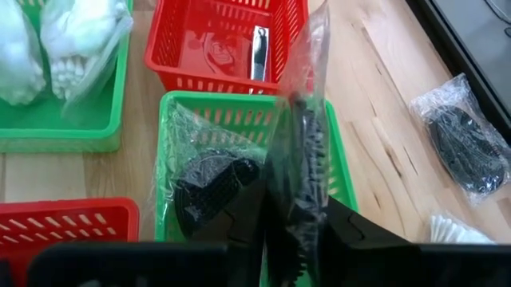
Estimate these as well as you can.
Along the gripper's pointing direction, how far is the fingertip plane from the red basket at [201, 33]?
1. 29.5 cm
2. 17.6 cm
2.

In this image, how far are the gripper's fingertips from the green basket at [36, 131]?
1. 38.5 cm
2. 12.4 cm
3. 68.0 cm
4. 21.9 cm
2.

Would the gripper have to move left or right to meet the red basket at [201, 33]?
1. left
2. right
1.

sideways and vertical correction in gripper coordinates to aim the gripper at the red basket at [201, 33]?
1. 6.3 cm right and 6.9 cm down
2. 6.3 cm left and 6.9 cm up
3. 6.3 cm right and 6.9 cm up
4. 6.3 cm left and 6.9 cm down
2.

